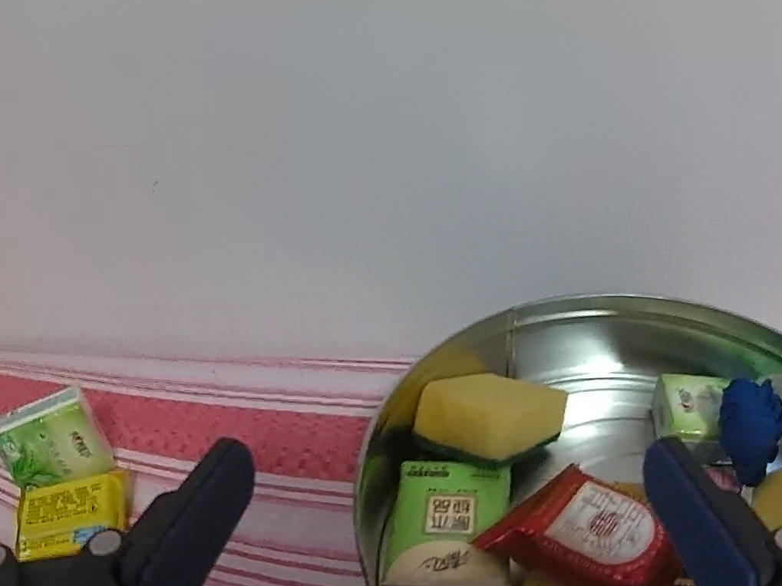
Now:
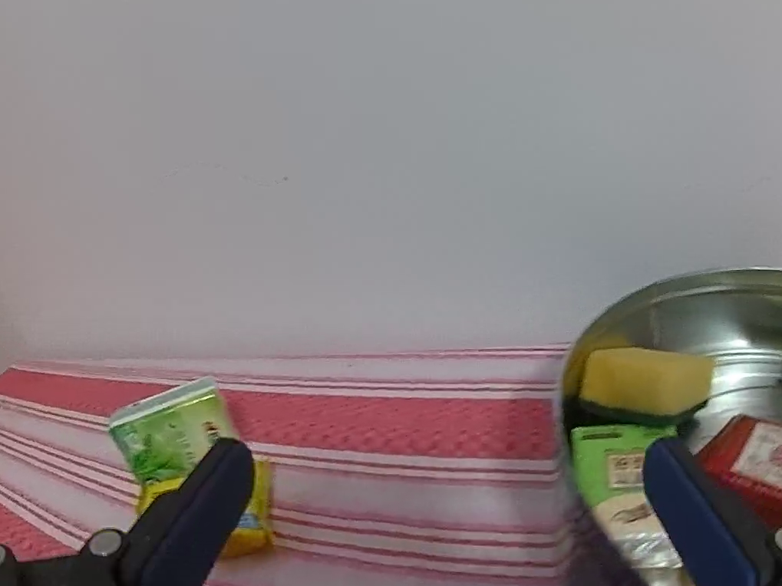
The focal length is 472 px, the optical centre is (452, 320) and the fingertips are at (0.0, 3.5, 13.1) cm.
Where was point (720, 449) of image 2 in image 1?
[540, 506]
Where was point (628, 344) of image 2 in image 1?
[477, 370]
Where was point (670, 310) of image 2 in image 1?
[530, 334]
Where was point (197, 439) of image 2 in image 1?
[66, 448]
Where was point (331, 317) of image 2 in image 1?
[198, 323]
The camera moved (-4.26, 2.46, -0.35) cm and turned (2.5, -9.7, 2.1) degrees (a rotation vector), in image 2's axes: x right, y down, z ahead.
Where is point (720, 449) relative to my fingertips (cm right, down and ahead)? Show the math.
Match in image 1: (540, 506)
Lens distortion: too large to triangulate
Depth ≈ 15.5 cm
Right of the camera ≈ 10.3 cm
Down from the camera ≈ 5.0 cm
From the fingertips = (right, down, depth) − fingertips = (10.3, 5.0, 15.5) − (0.0, 3.5, 13.1) = (10.3, 1.5, 2.4) cm
Between the fingers? no
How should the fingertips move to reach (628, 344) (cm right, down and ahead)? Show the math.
Match in image 1: (477, 370)
Lens distortion: too large to triangulate
Depth ≈ 24.3 cm
Right of the camera ≈ 9.5 cm
Down from the camera ≈ 1.3 cm
From the fingertips = (right, down, depth) − fingertips = (9.5, 1.3, 24.3) − (0.0, 3.5, 13.1) = (9.5, -2.2, 11.2) cm
Between the fingers? no
